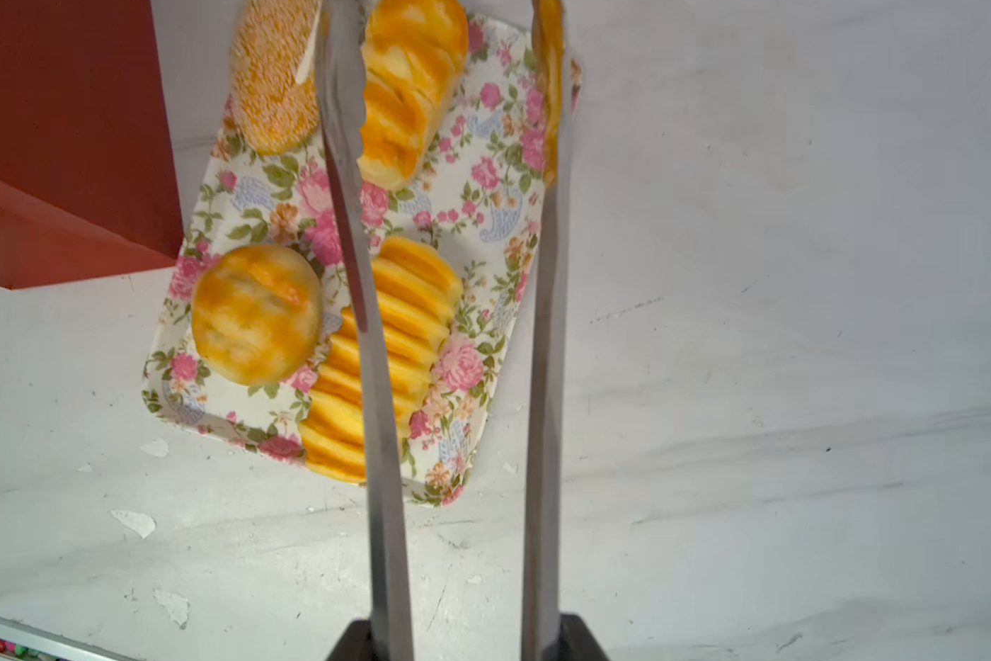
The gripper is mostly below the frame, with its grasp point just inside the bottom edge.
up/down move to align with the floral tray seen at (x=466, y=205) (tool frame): 1.5 inches up
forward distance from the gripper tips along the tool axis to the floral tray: 10.8 inches
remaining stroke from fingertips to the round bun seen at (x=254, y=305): 7.6 inches
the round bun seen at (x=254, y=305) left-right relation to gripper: Left
